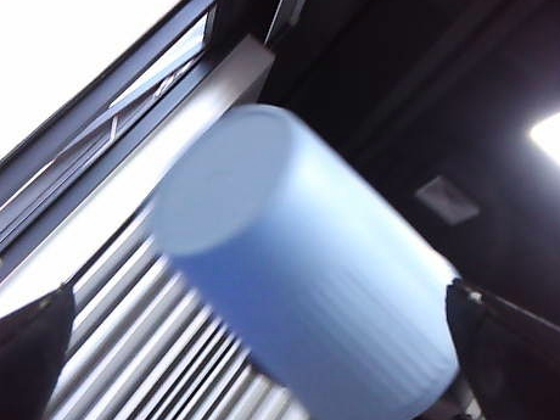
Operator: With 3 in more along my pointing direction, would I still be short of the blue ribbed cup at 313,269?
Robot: no
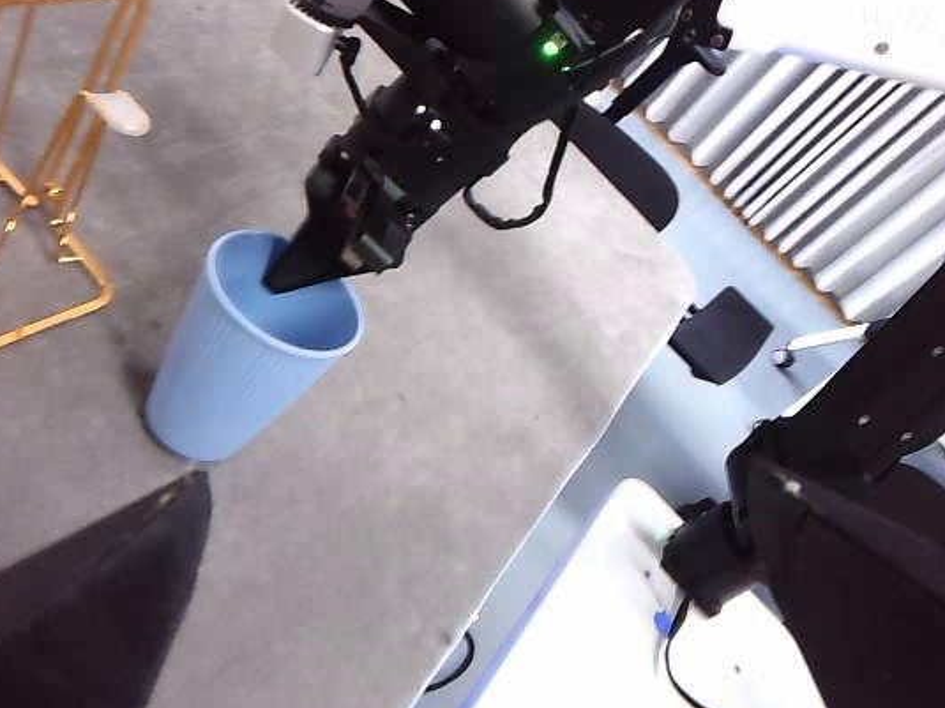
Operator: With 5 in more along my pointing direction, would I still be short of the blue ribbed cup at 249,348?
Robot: yes
